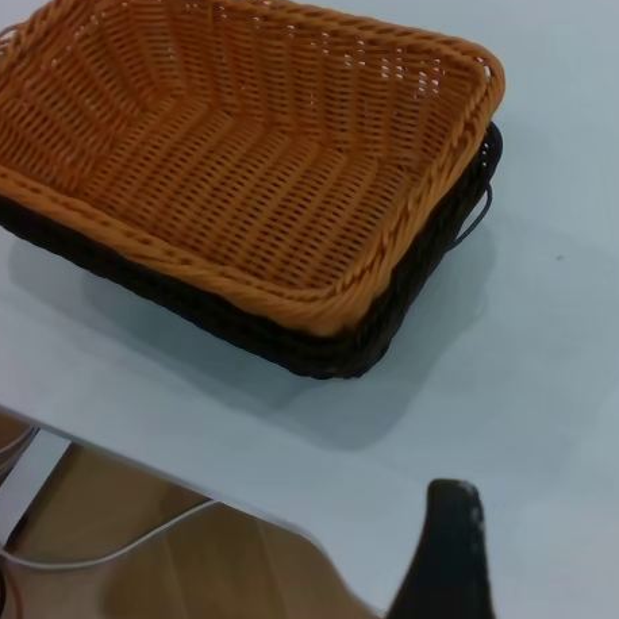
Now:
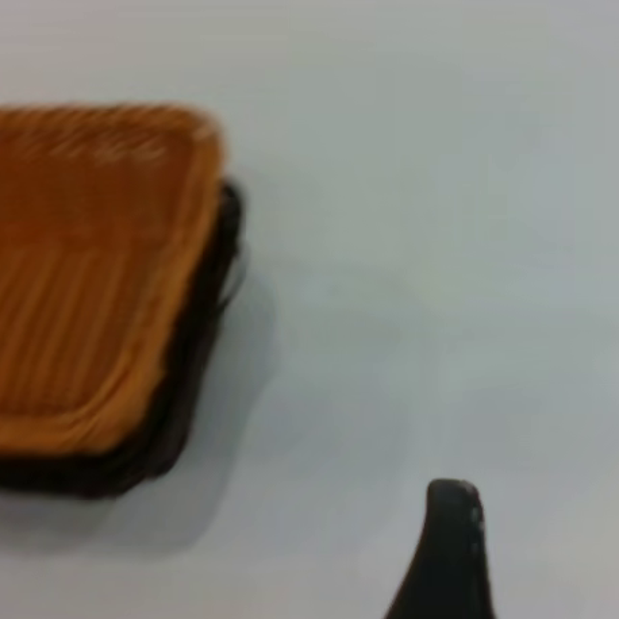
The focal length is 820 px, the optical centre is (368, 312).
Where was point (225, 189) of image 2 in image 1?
[487, 132]
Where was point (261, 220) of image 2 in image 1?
[502, 172]
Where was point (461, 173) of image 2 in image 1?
out of view
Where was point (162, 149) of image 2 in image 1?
[442, 79]
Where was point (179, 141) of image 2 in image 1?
[462, 75]
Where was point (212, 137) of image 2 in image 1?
[495, 78]
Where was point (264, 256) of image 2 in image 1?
[496, 206]
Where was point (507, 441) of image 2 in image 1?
out of view
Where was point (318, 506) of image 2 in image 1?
[485, 453]
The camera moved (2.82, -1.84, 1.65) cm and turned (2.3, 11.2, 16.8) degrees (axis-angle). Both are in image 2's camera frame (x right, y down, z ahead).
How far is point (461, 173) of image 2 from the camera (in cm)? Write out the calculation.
Match in image 1: out of view, so can't triangulate
Depth ≈ 62.0 cm
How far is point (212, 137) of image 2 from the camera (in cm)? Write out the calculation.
Match in image 1: (495, 78)
Lens distortion: small
Without the rotation = (495, 78) rotated by (-2.3, -11.2, -16.8) degrees = (268, 110)
Parallax in x = 268 - 212 = 56 px
Pixels from centre = 268 - 368 = -100 px
Depth = (focal length * move right - pixels from centre * move ahead) / parallax = (820 * 2.82 - (-100) * 1.65) / 56 = (2312.4 - (-165)) / 56 = 2477.4 / 56 = 44.2 cm
